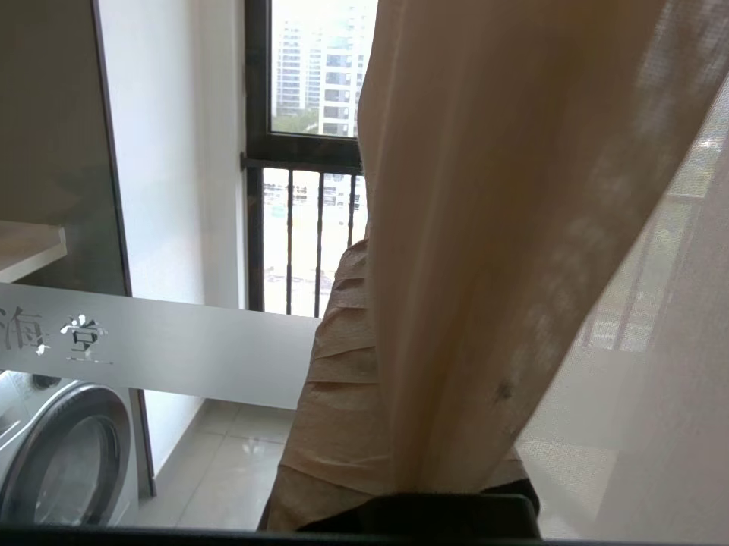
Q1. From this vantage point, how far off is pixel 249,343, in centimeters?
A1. That's 33.1 centimeters.

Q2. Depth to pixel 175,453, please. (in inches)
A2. Estimated at 65.8 inches.

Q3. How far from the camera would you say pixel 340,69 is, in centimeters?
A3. Pixel 340,69 sits about 171.2 centimeters away.

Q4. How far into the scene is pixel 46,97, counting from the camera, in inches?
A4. Approximately 44.4 inches.

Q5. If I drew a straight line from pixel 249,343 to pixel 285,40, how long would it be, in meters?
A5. Roughly 1.624 meters.

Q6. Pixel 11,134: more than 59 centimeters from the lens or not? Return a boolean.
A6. True

